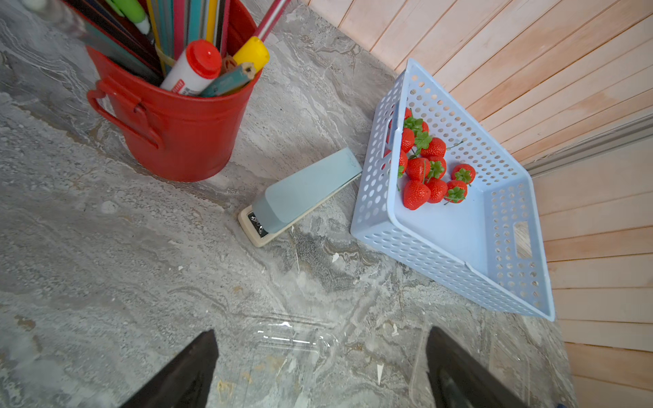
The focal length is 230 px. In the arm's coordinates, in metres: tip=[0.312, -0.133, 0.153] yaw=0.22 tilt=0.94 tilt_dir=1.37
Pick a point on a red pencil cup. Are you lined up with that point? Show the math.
Red pencil cup: pixel (180, 131)
Going straight down, the gripper lands at: (245, 317)
Error right in the image ≈ -0.071 m
Error up in the image ≈ 0.109 m
Image right, in the arm's axes = (cos(yaw), sin(yaw)) = (cos(0.22), sin(0.22)) = (0.976, 0.218)
Image up, in the arm's axes = (-sin(yaw), cos(yaw)) = (-0.218, 0.976)
Move = error right × image right + error up × image up = -0.071 × (0.976, 0.218) + 0.109 × (-0.218, 0.976) = (-0.093, 0.091) m
Target = tip + move = (0.312, -0.133) + (-0.093, 0.091) = (0.219, -0.042) m
Distance to move = √((-0.093)² + 0.091²) = 0.130 m
Lined up (within 0.02 m)? 0.130 ≥ 0.02, so no
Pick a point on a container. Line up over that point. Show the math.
Container: pixel (472, 244)
Going straight down, the gripper lands at: (245, 317)
Error right in the image ≈ 0.392 m
Error up in the image ≈ 0.103 m
Image right, in the arm's axes = (cos(yaw), sin(yaw)) = (cos(0.22), sin(0.22)) = (0.976, 0.218)
Image up, in the arm's axes = (-sin(yaw), cos(yaw)) = (-0.218, 0.976)
Move = error right × image right + error up × image up = 0.392 × (0.976, 0.218) + 0.103 × (-0.218, 0.976) = (0.360, 0.186) m
Target = tip + move = (0.312, -0.133) + (0.360, 0.186) = (0.672, 0.053) m
Distance to move = √(0.360² + 0.186²) = 0.405 m
Lined up before the move (within 0.02 m)? 0.405 ≥ 0.02, so no
